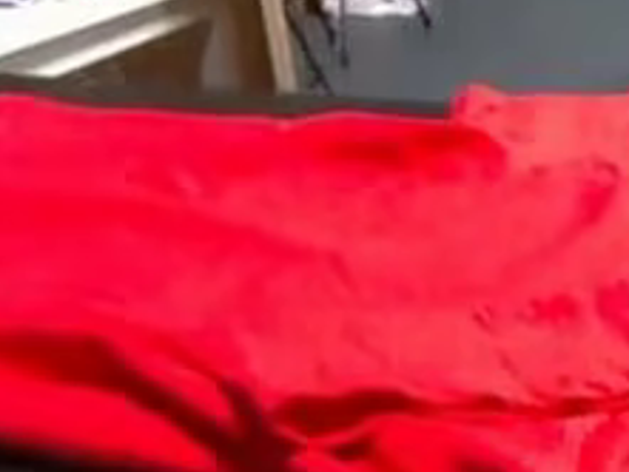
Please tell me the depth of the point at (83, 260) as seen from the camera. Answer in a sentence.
The distance from the camera to the point at (83, 260) is 43.4 centimetres.

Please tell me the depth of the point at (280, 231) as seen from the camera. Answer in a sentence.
The distance from the camera to the point at (280, 231) is 43.6 centimetres.

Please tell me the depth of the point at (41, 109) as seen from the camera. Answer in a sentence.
The distance from the camera to the point at (41, 109) is 61.2 centimetres.

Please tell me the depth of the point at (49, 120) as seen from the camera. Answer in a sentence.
The distance from the camera to the point at (49, 120) is 59.7 centimetres.

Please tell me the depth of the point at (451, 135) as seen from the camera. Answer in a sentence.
The distance from the camera to the point at (451, 135) is 51.1 centimetres.

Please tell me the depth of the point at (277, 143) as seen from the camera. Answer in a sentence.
The distance from the camera to the point at (277, 143) is 53.8 centimetres.

